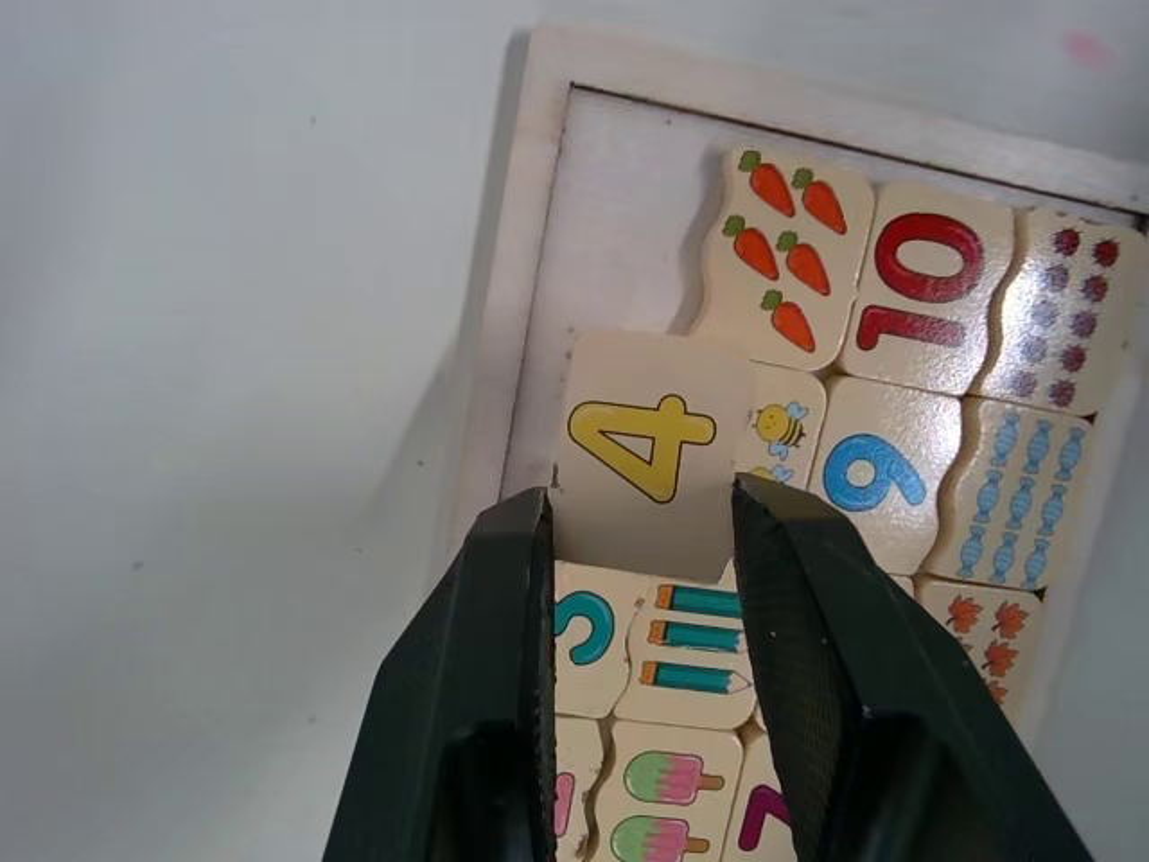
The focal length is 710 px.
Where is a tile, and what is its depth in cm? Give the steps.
Location: (939, 252)
Opposite edges: (906, 384), (953, 194)
Size in pixels = sqrt((953 - 906)**2 + (384 - 194)**2) = 196 px
True size ~ 3.5 cm
Distance = focal length * true size / size in pixels = 710 * 3.5 / 196 = 12.7 cm
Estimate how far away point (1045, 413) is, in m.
0.14
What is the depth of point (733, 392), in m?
0.10
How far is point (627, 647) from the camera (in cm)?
13.2
